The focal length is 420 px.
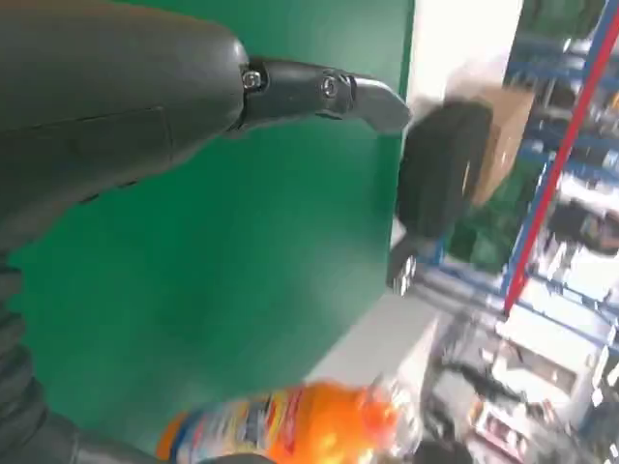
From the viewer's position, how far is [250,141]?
0.497 m

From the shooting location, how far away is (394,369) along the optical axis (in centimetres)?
167.4

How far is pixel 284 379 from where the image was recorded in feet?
2.630

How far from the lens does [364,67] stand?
0.628 m

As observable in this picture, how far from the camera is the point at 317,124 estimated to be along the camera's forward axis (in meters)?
0.588
